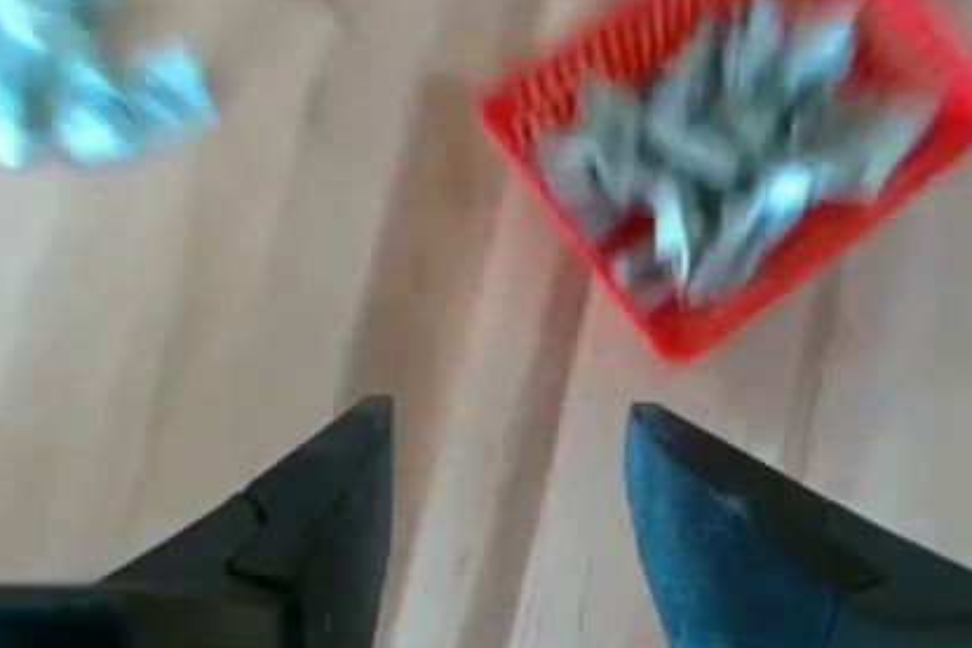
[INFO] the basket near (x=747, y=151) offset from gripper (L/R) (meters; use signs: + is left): -0.099
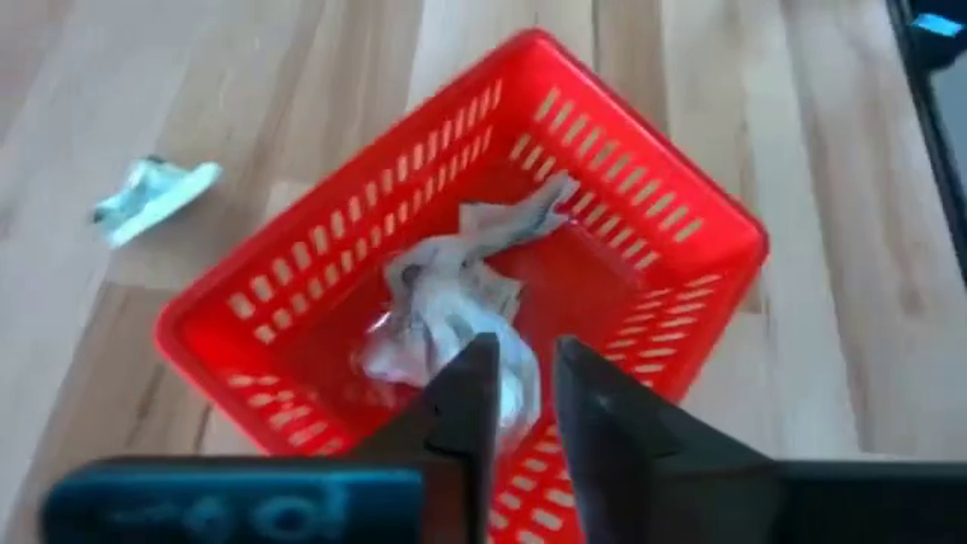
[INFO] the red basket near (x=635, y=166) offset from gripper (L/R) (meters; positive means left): -0.045
